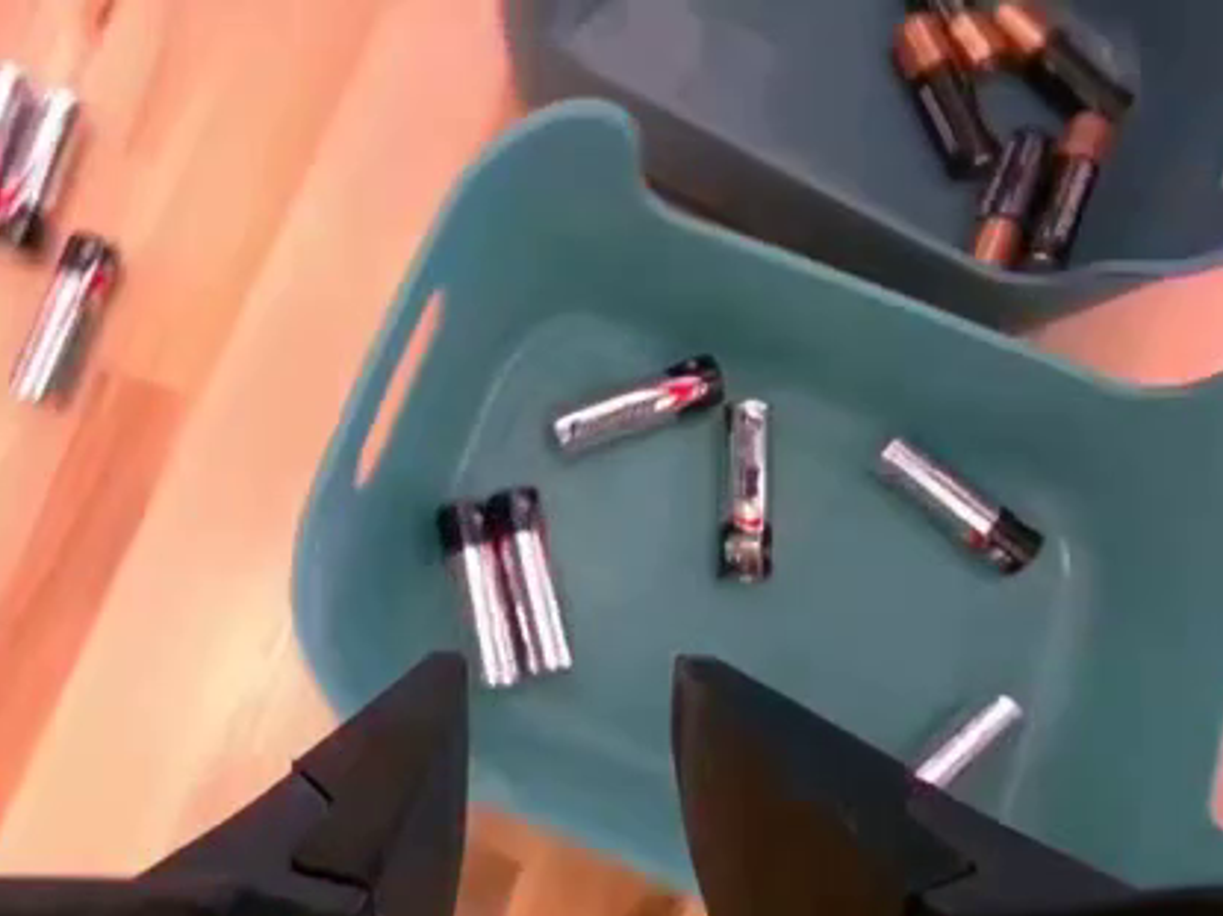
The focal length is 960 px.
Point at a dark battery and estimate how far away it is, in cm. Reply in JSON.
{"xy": [646, 407], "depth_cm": 26.0}
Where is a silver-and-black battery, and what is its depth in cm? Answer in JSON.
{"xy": [89, 260], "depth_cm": 26.4}
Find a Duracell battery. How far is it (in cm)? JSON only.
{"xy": [923, 48], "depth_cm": 28.2}
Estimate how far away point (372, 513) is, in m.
0.218
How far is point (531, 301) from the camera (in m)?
0.258
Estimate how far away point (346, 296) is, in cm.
27.7
